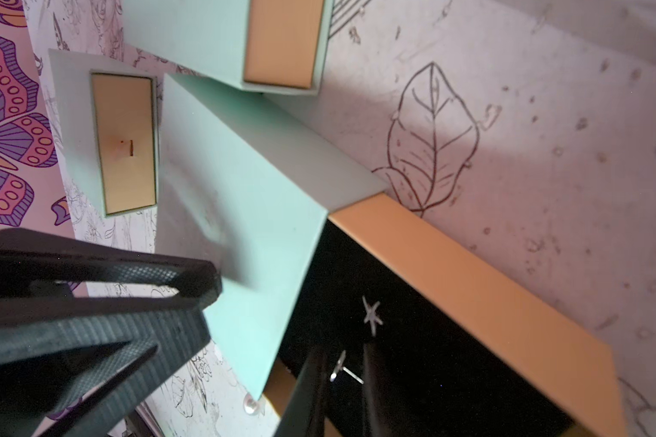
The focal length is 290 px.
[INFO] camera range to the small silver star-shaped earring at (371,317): 0.093m.
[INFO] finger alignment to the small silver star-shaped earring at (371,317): Right by 0.008m, then up by 0.014m.
